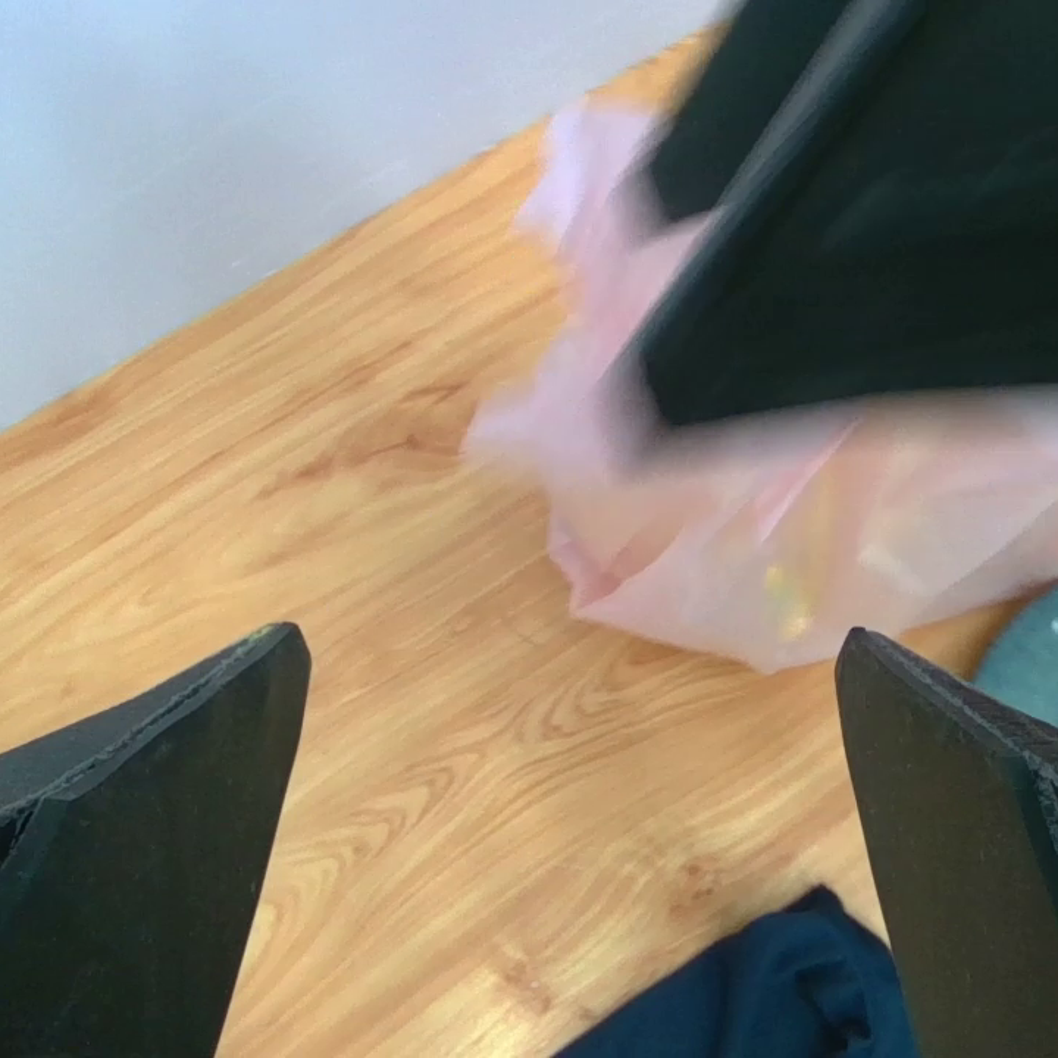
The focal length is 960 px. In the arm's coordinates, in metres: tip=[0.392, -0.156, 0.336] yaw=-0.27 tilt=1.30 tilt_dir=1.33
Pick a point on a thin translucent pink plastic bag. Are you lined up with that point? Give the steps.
Thin translucent pink plastic bag: at (733, 541)
Going straight down, the gripper lands at: (641, 865)
Offset right in the picture ≈ 0.046 m
Offset up in the picture ≈ 0.131 m
Picture right, in the arm's axes = (cos(yaw), sin(yaw)) = (cos(-0.27), sin(-0.27)) = (0.964, -0.267)
Picture up, in the arm's axes = (-sin(yaw), cos(yaw)) = (0.267, 0.964)
Move = offset right · picture right + offset up · picture up = 0.046 · (0.964, -0.267) + 0.131 · (0.267, 0.964) = (0.079, 0.114) m
Goal = tip + move = (0.392, -0.156) + (0.079, 0.114) = (0.471, -0.042) m
Length of the move = √(0.079² + 0.114²) = 0.139 m
Lined up (within 0.02 m)? 0.139 ≥ 0.02, so no
